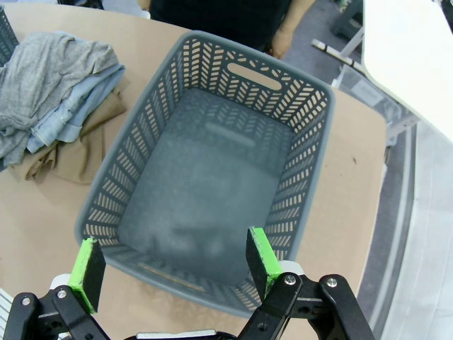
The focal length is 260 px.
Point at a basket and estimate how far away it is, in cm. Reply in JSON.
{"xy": [216, 154], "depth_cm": 40.9}
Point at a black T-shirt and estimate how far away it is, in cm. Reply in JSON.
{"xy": [249, 23], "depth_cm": 53.4}
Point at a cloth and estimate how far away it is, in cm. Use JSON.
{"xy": [76, 161], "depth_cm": 35.8}
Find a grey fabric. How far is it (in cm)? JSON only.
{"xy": [49, 63], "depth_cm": 29.2}
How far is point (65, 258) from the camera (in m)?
0.334
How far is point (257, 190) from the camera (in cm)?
40.3
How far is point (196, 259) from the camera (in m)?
0.363
